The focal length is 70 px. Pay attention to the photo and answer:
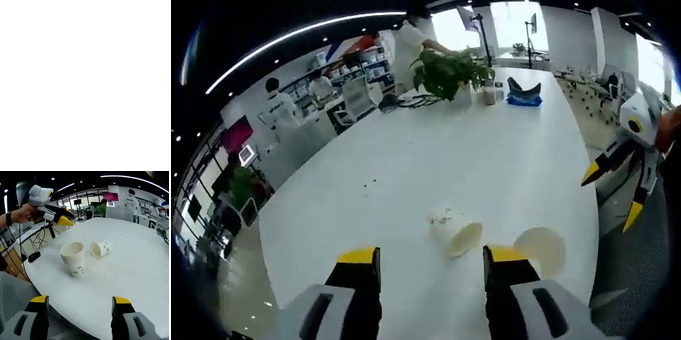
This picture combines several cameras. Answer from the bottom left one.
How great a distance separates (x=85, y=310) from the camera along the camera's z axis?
0.169m

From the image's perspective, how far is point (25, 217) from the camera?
17.9cm

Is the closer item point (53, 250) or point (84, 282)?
point (84, 282)

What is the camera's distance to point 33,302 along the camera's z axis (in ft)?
0.209

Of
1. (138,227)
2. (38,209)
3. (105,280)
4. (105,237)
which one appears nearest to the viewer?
(38,209)

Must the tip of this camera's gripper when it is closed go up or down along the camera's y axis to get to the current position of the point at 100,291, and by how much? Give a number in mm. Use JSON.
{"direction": "down", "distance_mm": 49}

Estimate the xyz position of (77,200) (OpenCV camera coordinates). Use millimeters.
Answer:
(-277, -2688, 2851)

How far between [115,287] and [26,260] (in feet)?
1.831

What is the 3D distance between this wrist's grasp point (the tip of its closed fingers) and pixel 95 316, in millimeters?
110

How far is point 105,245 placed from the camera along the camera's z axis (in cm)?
31.8

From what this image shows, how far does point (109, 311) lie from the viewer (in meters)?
0.155

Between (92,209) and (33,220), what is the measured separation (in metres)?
2.275

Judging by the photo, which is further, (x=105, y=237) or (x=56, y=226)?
(x=56, y=226)

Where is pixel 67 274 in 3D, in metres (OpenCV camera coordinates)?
(-0.069, 0.075, 0.282)

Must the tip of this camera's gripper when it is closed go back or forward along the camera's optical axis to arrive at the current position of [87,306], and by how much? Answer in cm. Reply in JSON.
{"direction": "forward", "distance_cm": 5.4}

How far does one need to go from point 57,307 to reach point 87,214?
147.94 inches

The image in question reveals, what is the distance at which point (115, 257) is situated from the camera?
0.327 metres

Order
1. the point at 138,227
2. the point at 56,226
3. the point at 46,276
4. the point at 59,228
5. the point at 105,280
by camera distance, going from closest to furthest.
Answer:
1. the point at 105,280
2. the point at 46,276
3. the point at 138,227
4. the point at 59,228
5. the point at 56,226

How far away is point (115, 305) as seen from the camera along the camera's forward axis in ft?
0.237

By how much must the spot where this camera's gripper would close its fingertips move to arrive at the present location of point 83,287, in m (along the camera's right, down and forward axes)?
(-0.005, 0.043, 0.106)

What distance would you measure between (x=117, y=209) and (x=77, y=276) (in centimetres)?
109.5

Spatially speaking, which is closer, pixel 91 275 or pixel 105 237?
pixel 91 275

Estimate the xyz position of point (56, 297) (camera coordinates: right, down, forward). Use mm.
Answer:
(-91, 140, 206)

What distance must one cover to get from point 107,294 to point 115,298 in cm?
12.8

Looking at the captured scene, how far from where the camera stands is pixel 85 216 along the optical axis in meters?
3.811

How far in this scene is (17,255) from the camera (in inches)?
47.87

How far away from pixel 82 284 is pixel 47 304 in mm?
173
